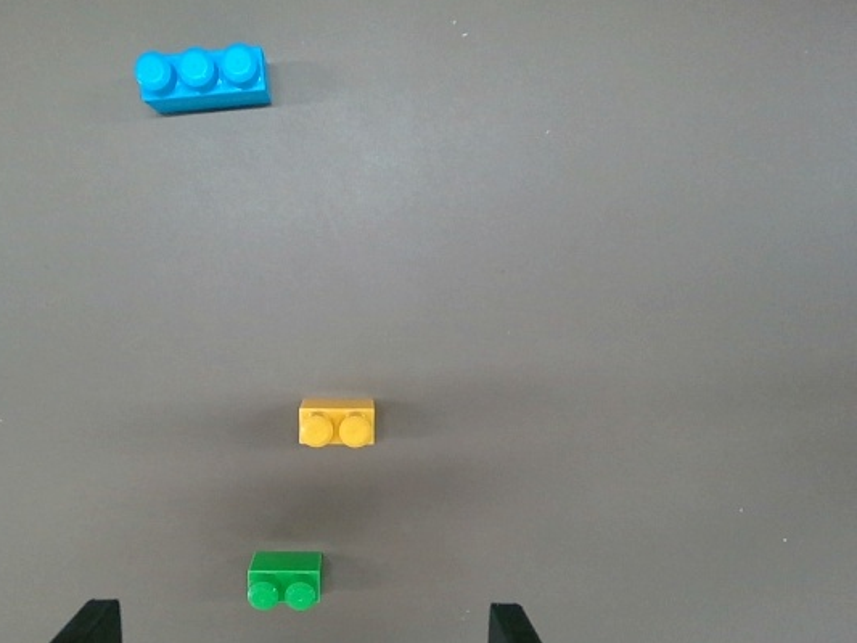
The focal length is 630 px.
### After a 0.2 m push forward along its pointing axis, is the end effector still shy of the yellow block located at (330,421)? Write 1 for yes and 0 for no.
1

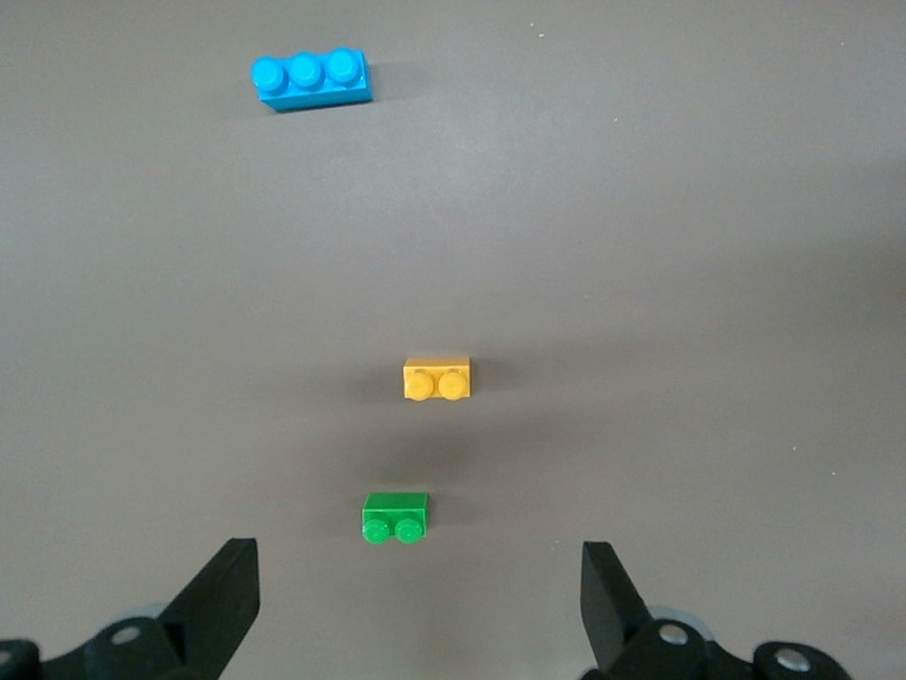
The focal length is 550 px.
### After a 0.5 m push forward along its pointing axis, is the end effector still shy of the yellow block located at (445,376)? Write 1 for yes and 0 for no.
0

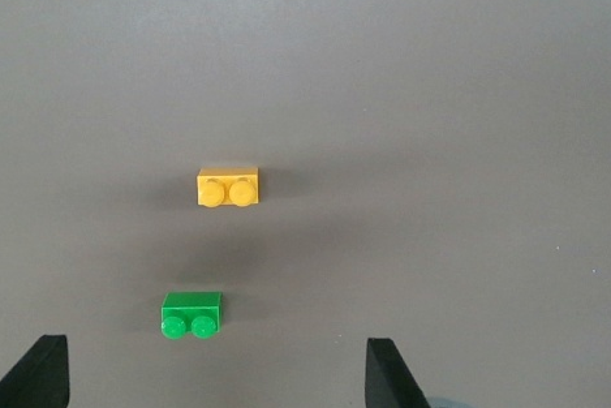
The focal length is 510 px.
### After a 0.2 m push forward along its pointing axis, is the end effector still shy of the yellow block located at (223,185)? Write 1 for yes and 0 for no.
1

